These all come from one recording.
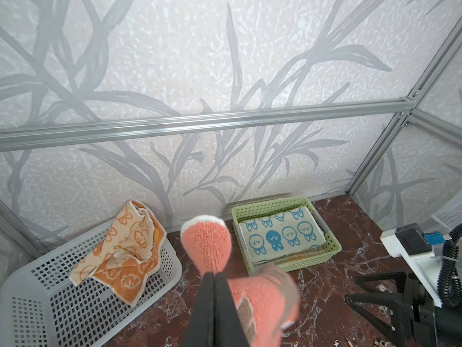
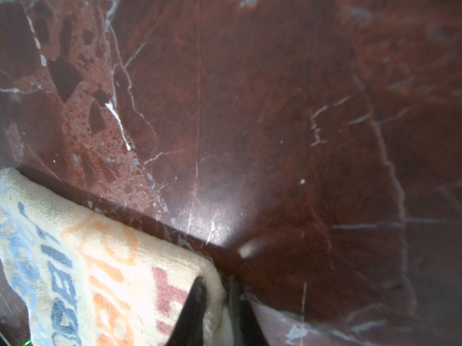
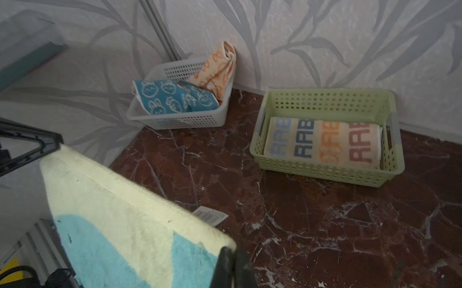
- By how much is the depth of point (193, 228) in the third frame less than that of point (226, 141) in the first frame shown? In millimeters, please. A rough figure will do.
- 446 mm
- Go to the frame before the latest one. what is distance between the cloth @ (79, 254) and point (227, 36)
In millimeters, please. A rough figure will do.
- 153 mm
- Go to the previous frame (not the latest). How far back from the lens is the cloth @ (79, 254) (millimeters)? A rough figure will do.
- 125 mm
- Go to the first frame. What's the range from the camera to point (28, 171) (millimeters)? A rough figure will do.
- 409 mm
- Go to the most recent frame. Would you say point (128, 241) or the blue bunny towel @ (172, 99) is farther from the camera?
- the blue bunny towel @ (172, 99)
